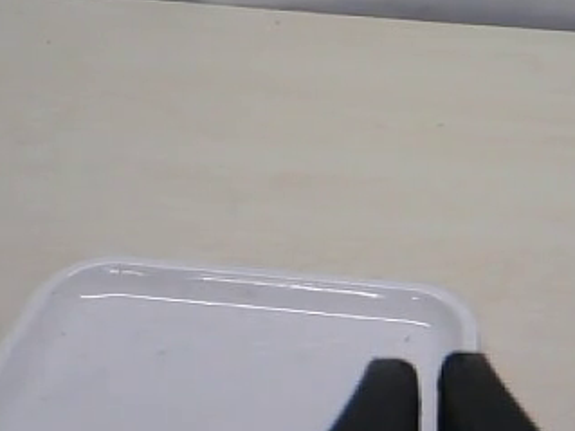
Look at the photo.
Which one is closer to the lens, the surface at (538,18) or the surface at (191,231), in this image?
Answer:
The surface at (191,231) is closer.
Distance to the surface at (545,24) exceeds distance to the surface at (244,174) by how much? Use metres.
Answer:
About 0.151 meters.
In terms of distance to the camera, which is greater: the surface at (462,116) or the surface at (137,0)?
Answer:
The farther one is the surface at (137,0).
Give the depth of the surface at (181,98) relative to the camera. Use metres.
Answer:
Maybe 0.578 meters.
